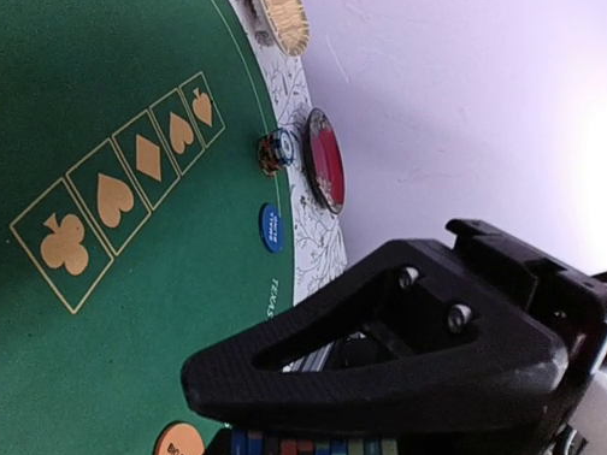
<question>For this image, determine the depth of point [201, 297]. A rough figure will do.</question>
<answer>That's 28 cm.</answer>
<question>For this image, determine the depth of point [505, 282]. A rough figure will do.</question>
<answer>That's 11 cm.</answer>
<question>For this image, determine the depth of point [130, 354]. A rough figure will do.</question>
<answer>That's 21 cm.</answer>
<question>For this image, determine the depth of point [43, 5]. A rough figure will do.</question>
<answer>That's 17 cm.</answer>
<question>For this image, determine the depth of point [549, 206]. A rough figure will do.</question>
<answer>That's 61 cm.</answer>
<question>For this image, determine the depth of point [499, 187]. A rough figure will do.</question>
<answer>That's 63 cm.</answer>
